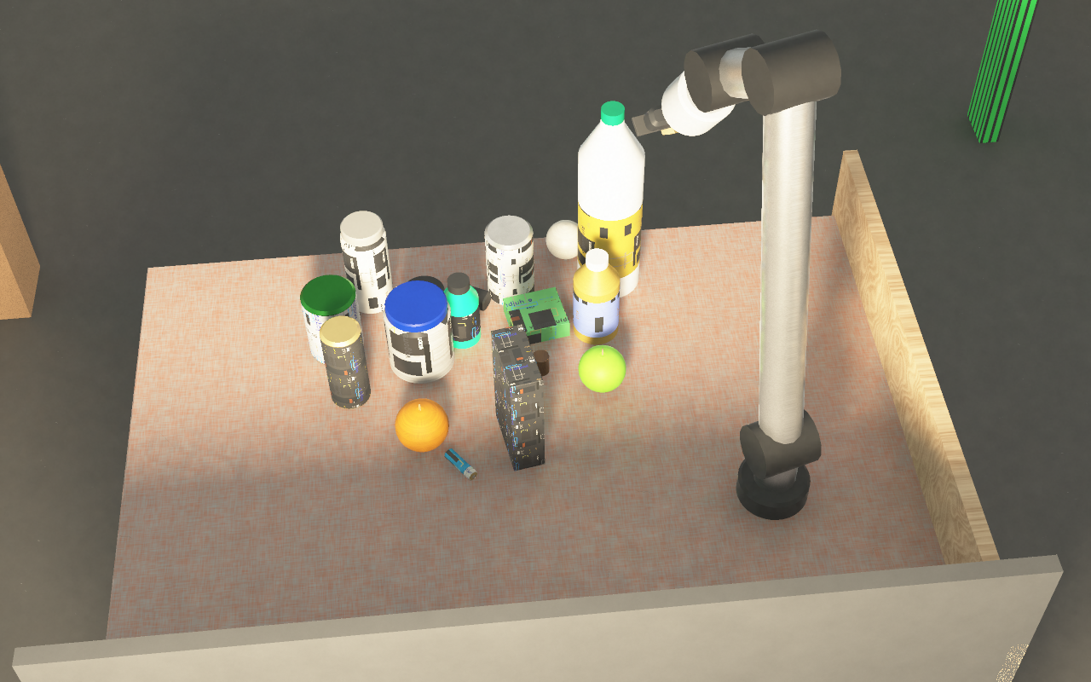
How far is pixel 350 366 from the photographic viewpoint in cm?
189.3

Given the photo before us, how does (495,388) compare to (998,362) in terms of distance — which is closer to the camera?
(495,388)

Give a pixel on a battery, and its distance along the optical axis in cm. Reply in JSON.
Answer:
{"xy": [460, 464], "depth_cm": 188.3}

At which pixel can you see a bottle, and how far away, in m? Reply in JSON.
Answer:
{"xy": [596, 299], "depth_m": 1.960}

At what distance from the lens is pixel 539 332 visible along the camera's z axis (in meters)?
2.018

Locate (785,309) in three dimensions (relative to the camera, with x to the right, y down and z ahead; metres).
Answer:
(0.264, -0.034, 1.624)

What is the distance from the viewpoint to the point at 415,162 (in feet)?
11.367

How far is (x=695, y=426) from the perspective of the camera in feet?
6.347

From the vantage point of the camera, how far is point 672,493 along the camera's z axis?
186.6 centimetres

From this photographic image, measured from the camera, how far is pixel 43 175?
3.452 metres

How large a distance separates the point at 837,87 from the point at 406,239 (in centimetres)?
193.5

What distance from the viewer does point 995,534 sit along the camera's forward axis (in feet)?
9.086

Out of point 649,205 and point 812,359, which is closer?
point 812,359

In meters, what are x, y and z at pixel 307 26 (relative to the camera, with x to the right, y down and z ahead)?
(-0.615, -0.811, 3.808)

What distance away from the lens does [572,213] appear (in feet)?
10.977

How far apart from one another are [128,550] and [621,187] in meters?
0.774

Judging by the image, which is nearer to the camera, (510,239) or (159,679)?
(159,679)

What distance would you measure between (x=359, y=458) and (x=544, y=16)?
2171 mm

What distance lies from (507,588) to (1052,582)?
0.629 m
